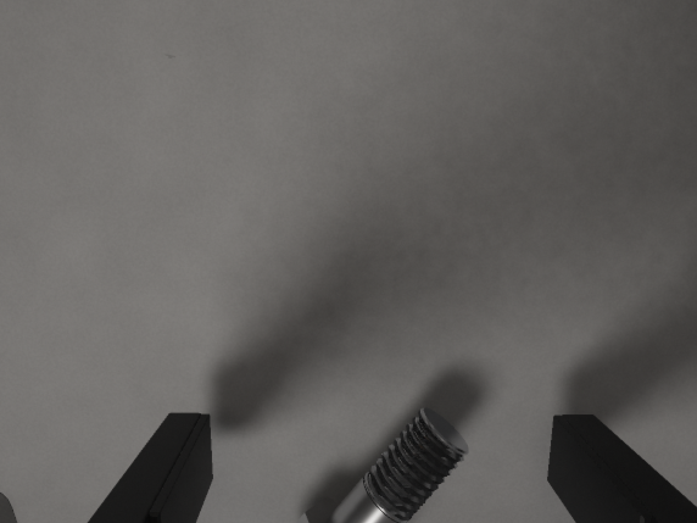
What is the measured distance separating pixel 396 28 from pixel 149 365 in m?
0.113

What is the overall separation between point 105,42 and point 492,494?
16.4 centimetres

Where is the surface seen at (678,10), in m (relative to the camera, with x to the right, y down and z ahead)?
(0.082, -0.063, 0.117)

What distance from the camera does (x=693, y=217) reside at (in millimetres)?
126

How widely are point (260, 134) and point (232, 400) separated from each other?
0.075 m

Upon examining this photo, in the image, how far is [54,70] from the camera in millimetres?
116

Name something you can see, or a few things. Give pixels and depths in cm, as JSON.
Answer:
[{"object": "bolt", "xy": [385, 489], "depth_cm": 11.9}]

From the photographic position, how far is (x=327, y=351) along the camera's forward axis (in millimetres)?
130

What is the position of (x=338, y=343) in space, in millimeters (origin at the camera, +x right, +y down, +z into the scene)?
(-3, 23, 130)

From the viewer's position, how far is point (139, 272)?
125 mm

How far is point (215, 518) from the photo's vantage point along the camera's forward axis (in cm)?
13.8

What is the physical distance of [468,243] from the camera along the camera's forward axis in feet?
0.414

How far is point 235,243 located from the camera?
124mm

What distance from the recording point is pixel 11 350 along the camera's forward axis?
12.8 cm

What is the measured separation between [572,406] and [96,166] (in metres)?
0.147
